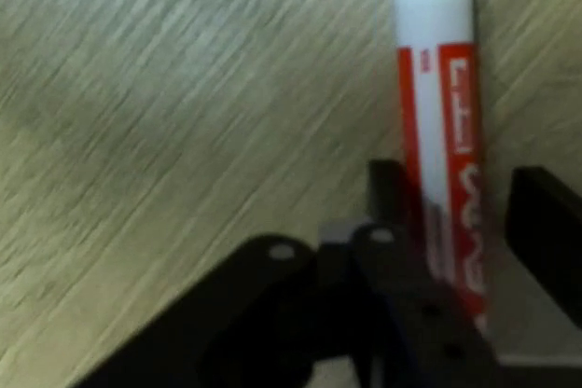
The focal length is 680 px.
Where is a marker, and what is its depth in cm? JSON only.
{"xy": [436, 86], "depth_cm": 15.7}
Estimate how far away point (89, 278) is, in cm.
18.4
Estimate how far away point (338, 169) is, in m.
0.17
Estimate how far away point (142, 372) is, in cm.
9.4
